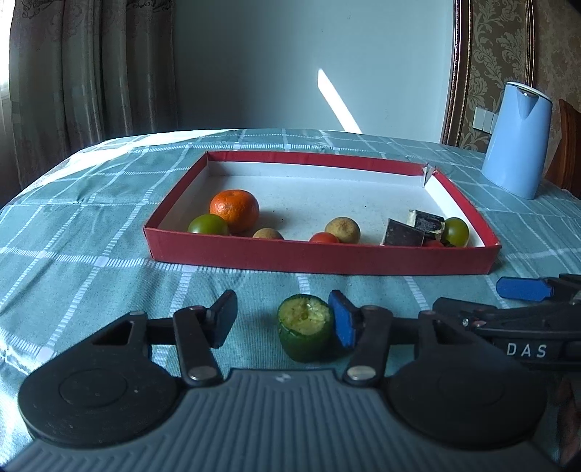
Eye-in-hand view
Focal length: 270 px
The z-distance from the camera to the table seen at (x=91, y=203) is 11.5in.
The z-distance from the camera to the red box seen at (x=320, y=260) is 7.8in.
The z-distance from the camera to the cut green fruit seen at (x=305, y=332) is 4.8in.
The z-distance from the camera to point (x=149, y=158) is 16.6in.
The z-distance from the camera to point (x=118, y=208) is 10.9in.
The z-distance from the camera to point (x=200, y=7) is 34.6in.
